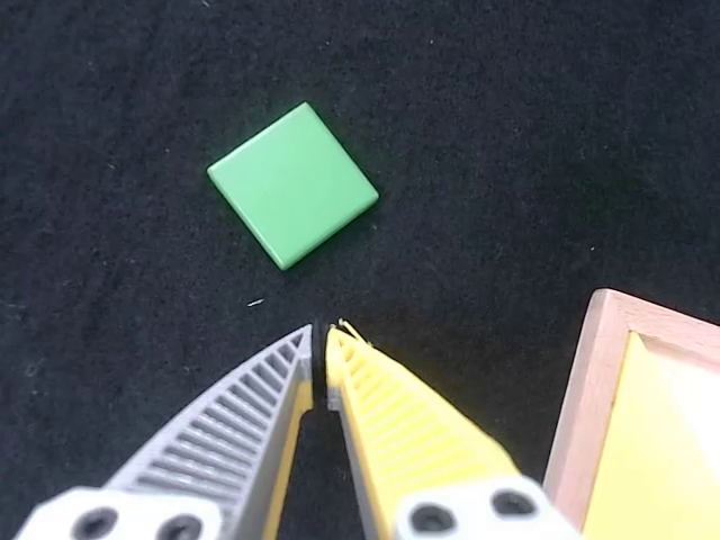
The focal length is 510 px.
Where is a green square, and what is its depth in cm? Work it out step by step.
Position in the image: (294, 183)
Edges: (255, 135), (332, 235)
Span in pixels = √((332 - 255)² + (235 - 135)²) = 126 px
Actual span ≈ 3.5 cm
Depth = focal length · actual span / span in pixels = 510 · 3.5 / 126 = 14.2 cm
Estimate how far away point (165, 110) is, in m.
0.150
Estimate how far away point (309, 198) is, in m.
0.144
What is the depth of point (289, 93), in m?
0.154
